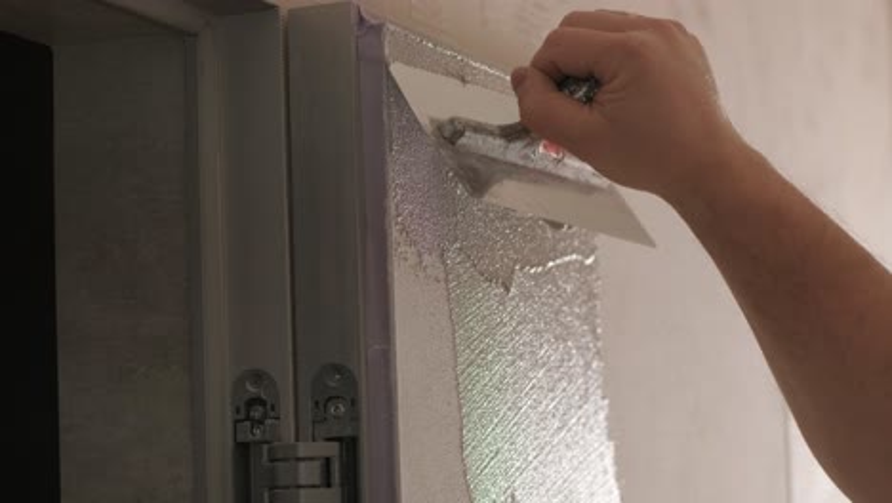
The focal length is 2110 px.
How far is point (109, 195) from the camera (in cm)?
126.4
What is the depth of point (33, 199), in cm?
124.6
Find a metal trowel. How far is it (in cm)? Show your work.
Location: (515, 155)
Edges: (391, 73), (654, 244)
Span in pixels = √((654 − 391)² + (244 − 73)²) = 314 px
True span ≈ 20.0 cm
Distance from the camera = focal length × true span / span in pixels = 2110 × 20.0 / 314 = 134.4 cm
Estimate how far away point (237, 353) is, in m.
1.25
